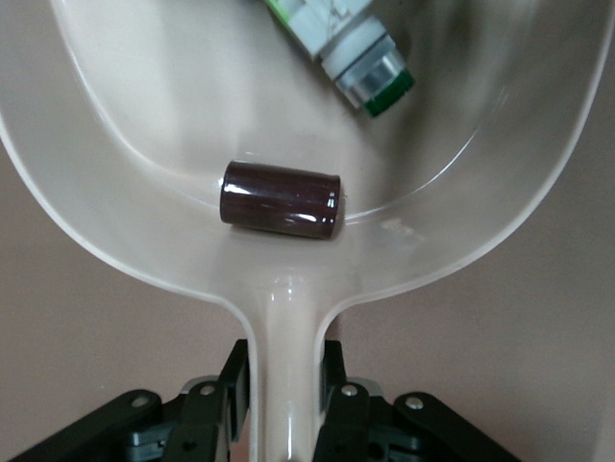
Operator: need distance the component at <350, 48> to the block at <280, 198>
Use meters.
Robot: 0.069 m
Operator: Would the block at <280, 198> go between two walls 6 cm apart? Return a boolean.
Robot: true
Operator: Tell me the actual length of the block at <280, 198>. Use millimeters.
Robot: 52 mm
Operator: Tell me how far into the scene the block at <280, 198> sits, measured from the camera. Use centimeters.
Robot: 16.2 cm
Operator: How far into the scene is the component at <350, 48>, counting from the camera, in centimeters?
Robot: 15.5 cm
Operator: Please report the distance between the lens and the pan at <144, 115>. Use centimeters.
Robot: 17.1 cm
